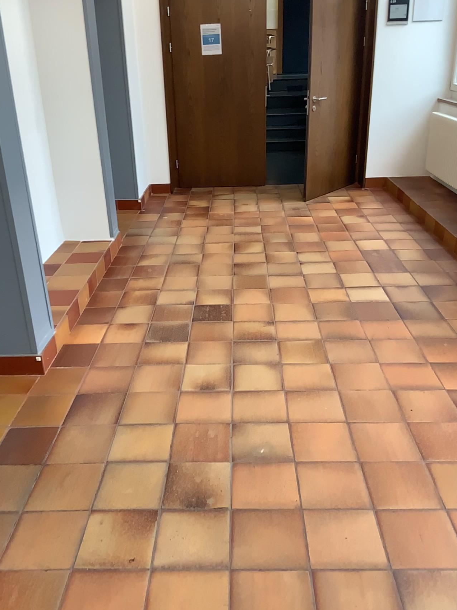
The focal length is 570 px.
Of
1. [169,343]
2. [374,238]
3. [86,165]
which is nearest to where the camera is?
[169,343]

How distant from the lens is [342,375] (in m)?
2.84

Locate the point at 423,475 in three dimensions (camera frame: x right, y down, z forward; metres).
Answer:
(0.73, 0.64, 2.17)

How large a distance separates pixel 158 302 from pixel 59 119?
168 cm

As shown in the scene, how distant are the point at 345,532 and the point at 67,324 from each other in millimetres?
2070

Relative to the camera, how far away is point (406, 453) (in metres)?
2.29

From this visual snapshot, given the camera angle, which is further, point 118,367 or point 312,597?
point 118,367

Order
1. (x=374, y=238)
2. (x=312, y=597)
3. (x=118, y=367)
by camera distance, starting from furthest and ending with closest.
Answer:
(x=374, y=238), (x=118, y=367), (x=312, y=597)

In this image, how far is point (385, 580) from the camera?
1756 mm

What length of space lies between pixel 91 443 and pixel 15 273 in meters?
0.91

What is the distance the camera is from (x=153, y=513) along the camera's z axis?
202cm

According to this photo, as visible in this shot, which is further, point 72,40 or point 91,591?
point 72,40

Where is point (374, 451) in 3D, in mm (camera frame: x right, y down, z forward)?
(583, 583, 2307)

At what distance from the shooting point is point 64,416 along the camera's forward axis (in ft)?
8.46

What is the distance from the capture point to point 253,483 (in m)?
2.15

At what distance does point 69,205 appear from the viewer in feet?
14.8

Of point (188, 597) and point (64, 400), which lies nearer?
point (188, 597)

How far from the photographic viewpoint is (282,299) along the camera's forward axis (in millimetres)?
3686

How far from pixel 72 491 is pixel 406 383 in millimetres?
1593

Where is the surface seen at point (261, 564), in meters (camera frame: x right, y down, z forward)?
(0.10, 0.81, 1.82)

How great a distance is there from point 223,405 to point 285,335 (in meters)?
0.76

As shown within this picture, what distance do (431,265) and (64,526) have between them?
126 inches

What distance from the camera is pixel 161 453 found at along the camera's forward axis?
2322mm
